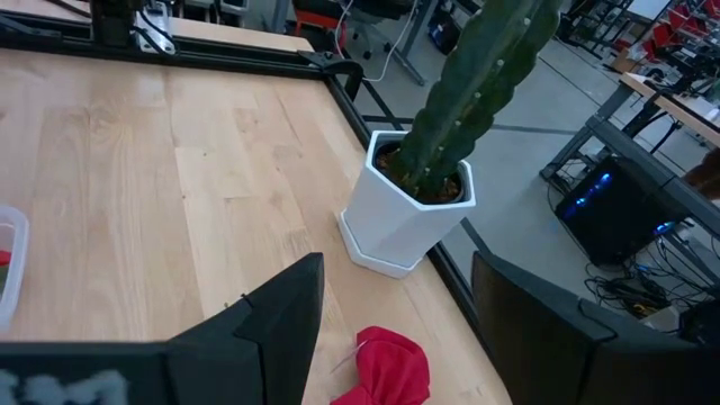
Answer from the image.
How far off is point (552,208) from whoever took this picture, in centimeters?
249.2 centimeters
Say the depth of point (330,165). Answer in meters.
0.581 meters
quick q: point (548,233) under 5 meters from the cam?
yes
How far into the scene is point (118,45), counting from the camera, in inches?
22.2 inches
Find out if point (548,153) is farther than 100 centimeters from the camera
yes
